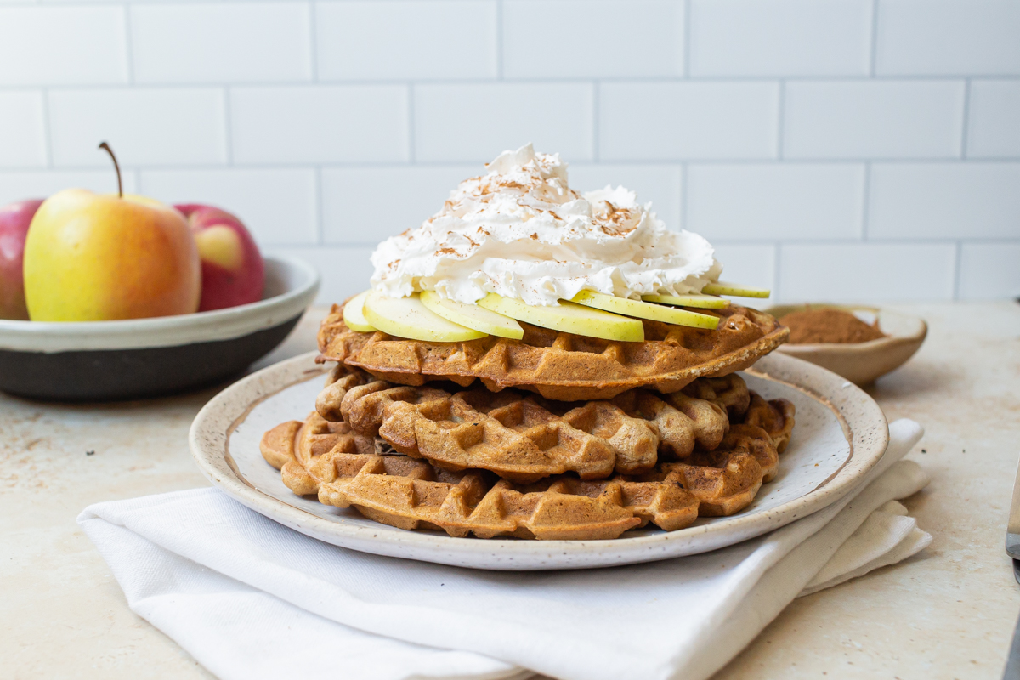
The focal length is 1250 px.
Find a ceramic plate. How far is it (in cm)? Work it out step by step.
Position in the image: (776, 505)
Edges: (205, 474), (873, 464)
Span in pixels = sqrt((873 - 205)**2 + (474 - 464)**2) = 668 px
Real span ~ 23.9 cm
Distance = focal length * real span / span in pixels = 1250 * 23.9 / 668 = 44.7 cm
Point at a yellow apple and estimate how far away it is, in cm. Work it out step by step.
Position in the image: (108, 260)
Edges: (25, 254), (198, 264)
Span in pixels = sqrt((198 - 25)**2 + (264 - 254)**2) = 173 px
Real span ~ 8.2 cm
Distance = focal length * real span / span in pixels = 1250 * 8.2 / 173 = 59.2 cm
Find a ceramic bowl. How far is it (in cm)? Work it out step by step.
Position in the image: (861, 353)
Edges: (779, 347), (922, 341)
Span in pixels = sqrt((922 - 779)**2 + (347 - 341)**2) = 143 px
Real span ~ 7.1 cm
Distance = focal length * real span / span in pixels = 1250 * 7.1 / 143 = 62.1 cm
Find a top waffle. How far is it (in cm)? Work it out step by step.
Position in the image: (563, 358)
Edges: (322, 358), (784, 342)
Span in pixels = sqrt((784 - 322)**2 + (358 - 342)**2) = 462 px
Real span ~ 16.3 cm
Distance = focal length * real span / span in pixels = 1250 * 16.3 / 462 = 44.1 cm
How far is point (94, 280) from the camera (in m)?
0.586
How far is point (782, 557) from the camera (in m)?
0.402
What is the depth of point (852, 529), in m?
0.429
